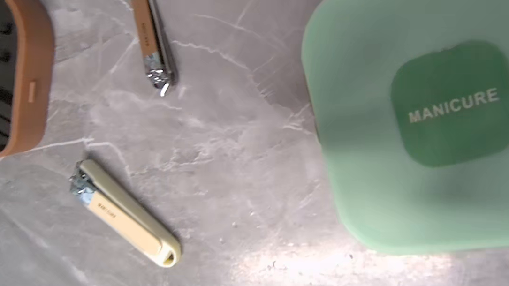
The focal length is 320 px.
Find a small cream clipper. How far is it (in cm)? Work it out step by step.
Position in the image: (99, 191)
Opposite edges: (75, 169), (175, 264)
Apparent span = √((175 − 75)² + (264 − 169)²) = 138 px
Physical span ≈ 8.7 cm
Depth = focal length × physical span / apparent span = 320 × 8.7 / 138 = 20.2 cm
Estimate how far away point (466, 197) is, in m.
0.121
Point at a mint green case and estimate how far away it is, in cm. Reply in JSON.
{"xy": [499, 17], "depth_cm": 10.9}
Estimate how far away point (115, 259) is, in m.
0.221
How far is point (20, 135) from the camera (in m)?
0.210
